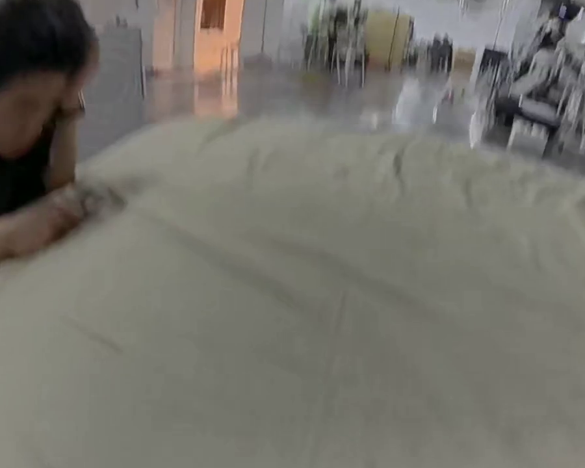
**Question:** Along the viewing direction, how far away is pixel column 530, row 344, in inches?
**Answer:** 9.7 in

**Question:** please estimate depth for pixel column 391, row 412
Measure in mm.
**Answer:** 208 mm

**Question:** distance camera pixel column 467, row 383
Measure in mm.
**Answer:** 220 mm

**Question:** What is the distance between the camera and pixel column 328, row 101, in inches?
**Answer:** 152.1 in

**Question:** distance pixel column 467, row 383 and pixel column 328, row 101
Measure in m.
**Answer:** 3.948 m

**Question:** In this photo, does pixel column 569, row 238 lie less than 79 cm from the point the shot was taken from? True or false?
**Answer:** true

